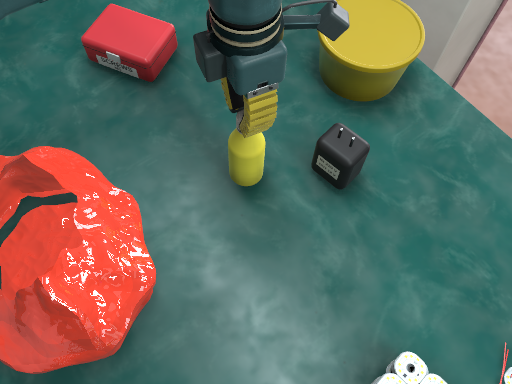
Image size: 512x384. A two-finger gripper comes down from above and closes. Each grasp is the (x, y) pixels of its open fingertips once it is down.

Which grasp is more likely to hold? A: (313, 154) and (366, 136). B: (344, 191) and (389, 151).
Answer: A

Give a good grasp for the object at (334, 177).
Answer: [[318, 129], [367, 166]]

